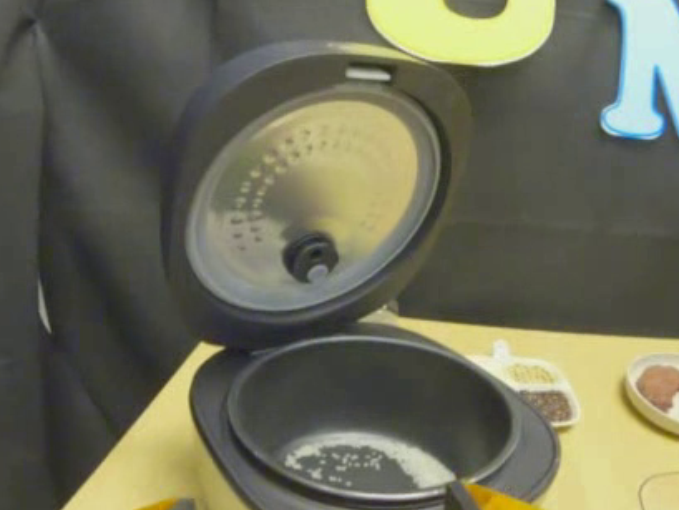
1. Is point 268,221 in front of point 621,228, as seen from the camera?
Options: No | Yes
Yes
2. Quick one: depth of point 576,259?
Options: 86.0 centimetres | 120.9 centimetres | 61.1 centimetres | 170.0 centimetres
86.0 centimetres
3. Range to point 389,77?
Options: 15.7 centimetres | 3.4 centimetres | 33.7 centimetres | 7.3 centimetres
33.7 centimetres
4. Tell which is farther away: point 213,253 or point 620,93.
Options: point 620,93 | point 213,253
point 620,93
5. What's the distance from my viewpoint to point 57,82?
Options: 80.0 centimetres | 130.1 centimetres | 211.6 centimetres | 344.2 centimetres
80.0 centimetres
